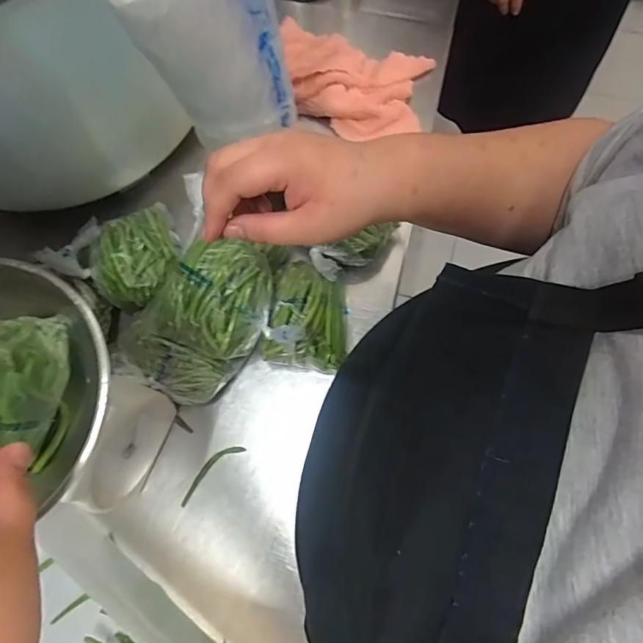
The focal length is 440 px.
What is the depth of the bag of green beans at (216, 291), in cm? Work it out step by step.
Opposite edges: (148, 304), (270, 303)
True size ≈ 11.4 cm
Size in the image = √((270 − 148)² + (304 − 303)²) = 122 px
Distance from the camera = focal length × true size / size in the image = 440 × 11.4 / 122 = 41.1 cm
